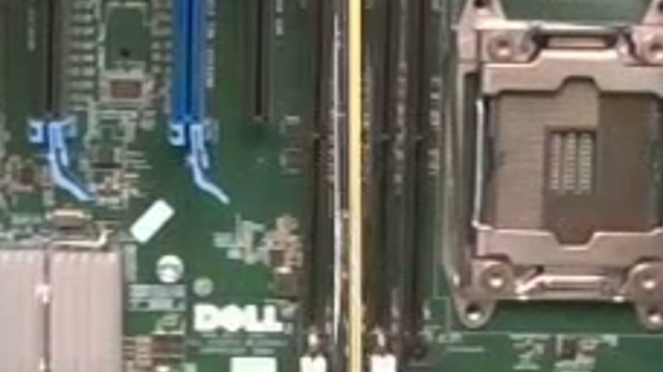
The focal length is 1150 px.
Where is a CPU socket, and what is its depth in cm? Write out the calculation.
Location: (568, 146)
Opposite edges: (567, 299), (571, 23)
Apparent size = sqrt((571 - 567)**2 + (299 - 23)**2) = 276 px
Actual size ~ 8.3 cm
Depth = focal length * actual size / apparent size = 1150 * 8.3 / 276 = 34.6 cm
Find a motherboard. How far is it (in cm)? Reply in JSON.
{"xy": [408, 30], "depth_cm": 34.5}
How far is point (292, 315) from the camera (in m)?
0.350
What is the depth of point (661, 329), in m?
0.352
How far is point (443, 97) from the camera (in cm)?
34.7
